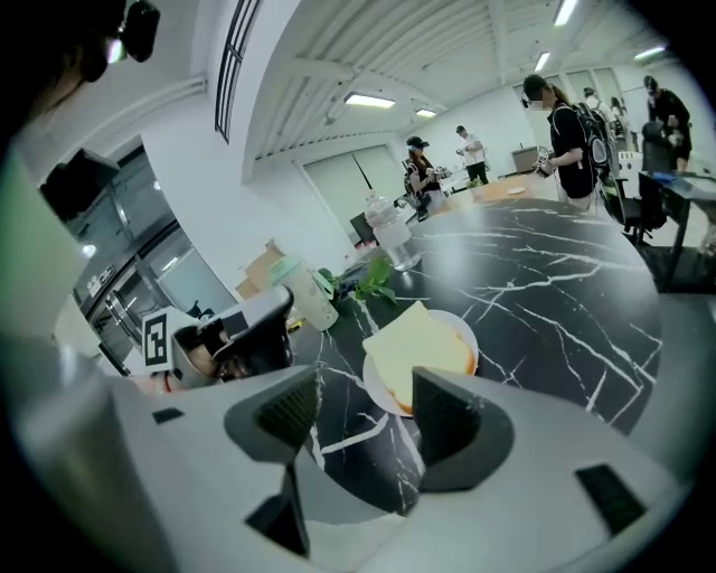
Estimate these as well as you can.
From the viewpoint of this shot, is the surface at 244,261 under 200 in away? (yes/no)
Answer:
yes
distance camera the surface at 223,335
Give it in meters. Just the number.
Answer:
0.135
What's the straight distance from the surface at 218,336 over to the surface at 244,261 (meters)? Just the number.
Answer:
2.850
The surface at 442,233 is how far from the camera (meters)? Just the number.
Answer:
0.478
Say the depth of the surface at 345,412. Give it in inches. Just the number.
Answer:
7.6
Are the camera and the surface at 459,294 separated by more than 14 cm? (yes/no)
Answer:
yes
